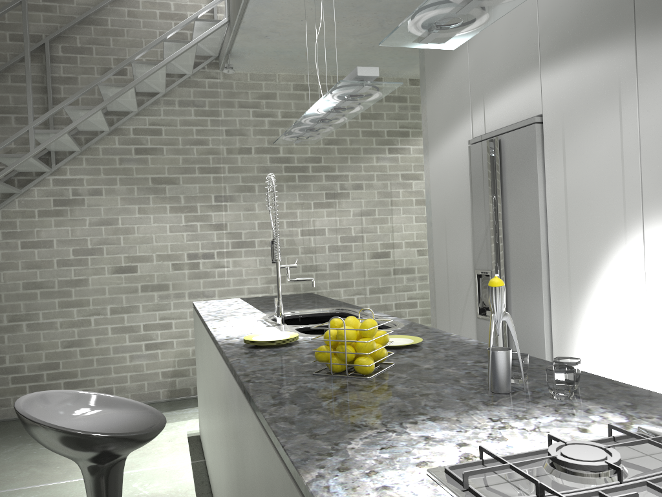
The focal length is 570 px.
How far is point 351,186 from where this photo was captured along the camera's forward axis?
224 inches

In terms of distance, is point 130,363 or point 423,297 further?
point 423,297

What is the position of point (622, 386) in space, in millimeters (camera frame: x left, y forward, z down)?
(-722, 1421, 341)

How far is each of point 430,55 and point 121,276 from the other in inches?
127

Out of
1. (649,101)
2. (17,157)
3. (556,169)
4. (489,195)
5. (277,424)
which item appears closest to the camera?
(277,424)

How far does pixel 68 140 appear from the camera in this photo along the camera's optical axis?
441 cm

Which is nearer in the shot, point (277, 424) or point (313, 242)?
point (277, 424)

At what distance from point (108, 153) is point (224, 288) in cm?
157

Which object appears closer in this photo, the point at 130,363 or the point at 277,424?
the point at 277,424

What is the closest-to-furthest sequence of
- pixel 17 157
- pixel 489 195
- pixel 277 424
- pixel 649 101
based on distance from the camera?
pixel 277 424
pixel 649 101
pixel 489 195
pixel 17 157

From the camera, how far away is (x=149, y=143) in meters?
5.14

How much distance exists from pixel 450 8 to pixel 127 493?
3.02 metres

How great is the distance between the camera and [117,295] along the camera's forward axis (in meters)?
5.07

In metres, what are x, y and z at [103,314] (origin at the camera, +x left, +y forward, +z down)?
(1.99, 5.03, 0.58)

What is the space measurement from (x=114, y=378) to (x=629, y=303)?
416cm

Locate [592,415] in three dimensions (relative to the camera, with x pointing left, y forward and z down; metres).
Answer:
(-0.55, 1.21, 0.35)

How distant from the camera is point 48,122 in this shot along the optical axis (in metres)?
4.91

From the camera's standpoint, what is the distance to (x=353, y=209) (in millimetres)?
5698

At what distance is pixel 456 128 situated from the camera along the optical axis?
417 cm

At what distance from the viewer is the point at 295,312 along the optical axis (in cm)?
329

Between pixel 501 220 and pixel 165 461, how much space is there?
2650mm

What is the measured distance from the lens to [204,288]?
5.28m

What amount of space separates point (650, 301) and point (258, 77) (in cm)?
401
